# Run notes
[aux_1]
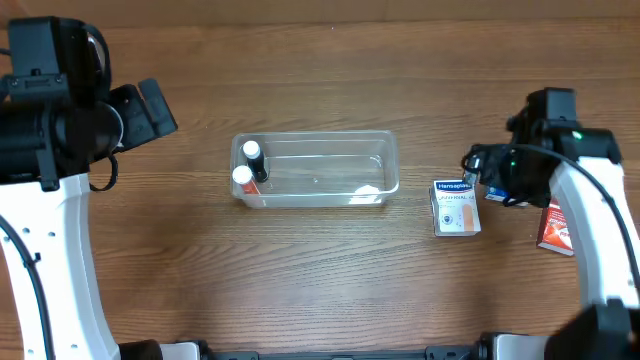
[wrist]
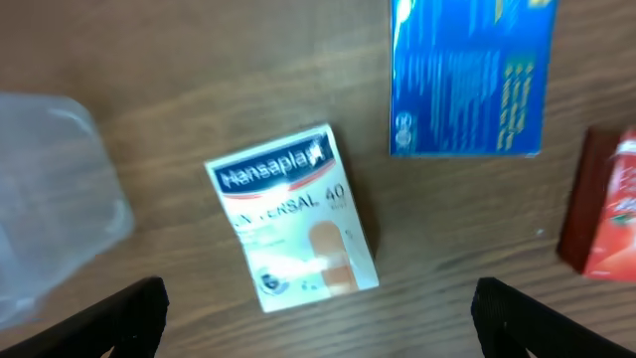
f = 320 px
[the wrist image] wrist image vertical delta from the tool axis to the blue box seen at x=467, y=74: Up: 50 millimeters
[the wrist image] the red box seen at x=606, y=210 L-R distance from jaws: Right: 162 millimeters
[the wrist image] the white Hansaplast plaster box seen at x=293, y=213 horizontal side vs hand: Left
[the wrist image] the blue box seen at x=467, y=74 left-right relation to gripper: Right
